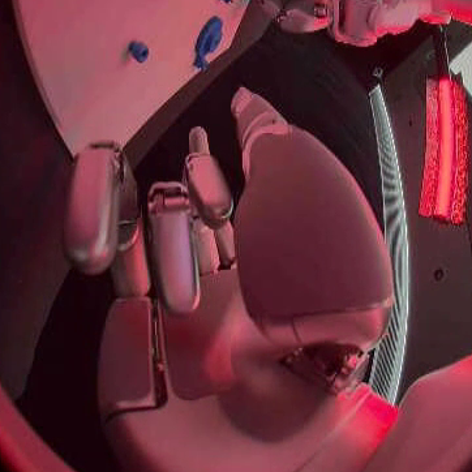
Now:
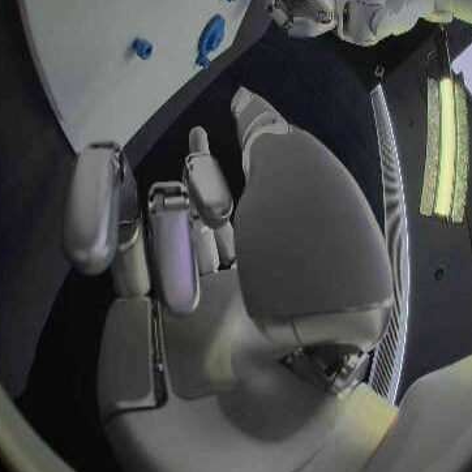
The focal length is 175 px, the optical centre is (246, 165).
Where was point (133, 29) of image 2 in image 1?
[129, 32]
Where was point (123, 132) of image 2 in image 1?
[122, 132]
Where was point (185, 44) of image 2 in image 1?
[183, 46]
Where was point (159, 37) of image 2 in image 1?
[156, 39]
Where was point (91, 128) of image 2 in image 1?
[88, 130]
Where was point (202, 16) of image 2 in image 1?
[200, 18]
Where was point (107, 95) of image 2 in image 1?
[104, 98]
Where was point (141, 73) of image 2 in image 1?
[138, 75]
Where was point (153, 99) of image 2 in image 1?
[150, 101]
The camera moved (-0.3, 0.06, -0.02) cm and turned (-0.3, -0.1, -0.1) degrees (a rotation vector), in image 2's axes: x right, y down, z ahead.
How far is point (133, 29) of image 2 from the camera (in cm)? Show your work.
Same point in image 1: (129, 32)
Lens distortion: too large to triangulate
Depth by eye ~ 11.5 cm
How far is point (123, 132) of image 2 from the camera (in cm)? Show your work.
Same point in image 1: (122, 132)
Lens distortion: too large to triangulate
Depth by eye ~ 19.4 cm
